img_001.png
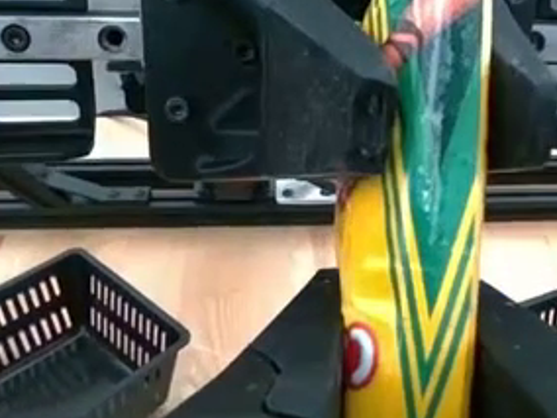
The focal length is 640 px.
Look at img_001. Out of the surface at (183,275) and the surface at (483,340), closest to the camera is the surface at (483,340).
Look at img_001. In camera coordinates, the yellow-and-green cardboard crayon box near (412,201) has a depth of 7.7 centimeters.
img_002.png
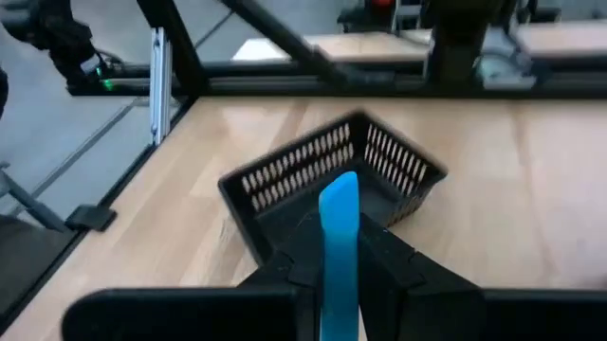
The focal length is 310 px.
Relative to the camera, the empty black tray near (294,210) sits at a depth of 29.1 centimeters.
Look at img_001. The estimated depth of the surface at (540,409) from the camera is 6.1 centimeters.
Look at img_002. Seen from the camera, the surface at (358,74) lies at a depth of 39.4 centimeters.
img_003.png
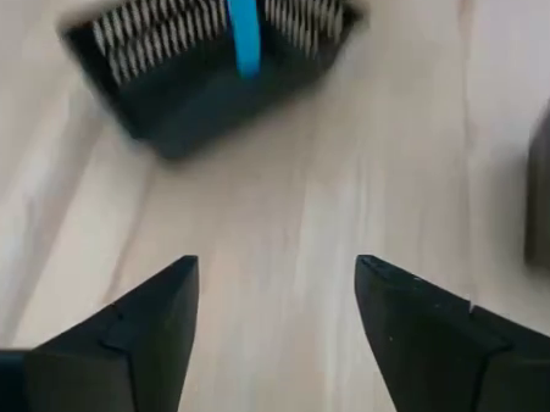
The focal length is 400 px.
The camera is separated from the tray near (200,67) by 28.1 centimeters.
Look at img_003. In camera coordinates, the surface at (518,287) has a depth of 21.8 centimeters.
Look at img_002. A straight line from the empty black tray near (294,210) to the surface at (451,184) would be 14.8 centimeters long.
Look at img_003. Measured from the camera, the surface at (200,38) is 28.5 centimeters away.
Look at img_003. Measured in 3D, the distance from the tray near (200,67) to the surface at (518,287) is 23.8 centimeters.
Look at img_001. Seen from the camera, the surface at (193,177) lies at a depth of 14.3 centimeters.
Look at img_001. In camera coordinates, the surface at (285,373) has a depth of 6.9 centimeters.
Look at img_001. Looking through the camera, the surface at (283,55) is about 10.2 centimeters away.
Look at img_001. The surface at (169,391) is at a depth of 38.3 centimeters.
